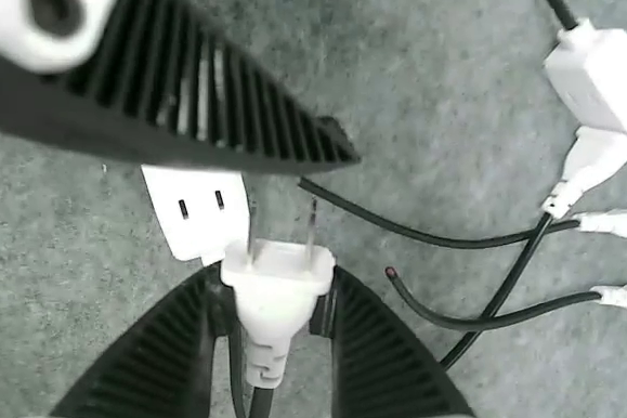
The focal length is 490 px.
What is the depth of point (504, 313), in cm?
22.3
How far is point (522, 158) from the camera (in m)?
0.204
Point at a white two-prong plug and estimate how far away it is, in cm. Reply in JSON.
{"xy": [276, 262], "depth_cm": 11.1}
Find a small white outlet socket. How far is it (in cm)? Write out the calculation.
Position in the image: (195, 210)
Endpoints: (154, 213), (248, 220)
Size in the image = √((248 - 154)² + (220 - 213)²) = 94 px
Physical size ≈ 3.0 cm
Distance = focal length × physical size / size in the image = 490 × 3.0 / 94 = 15.6 cm
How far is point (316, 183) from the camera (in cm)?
18.6
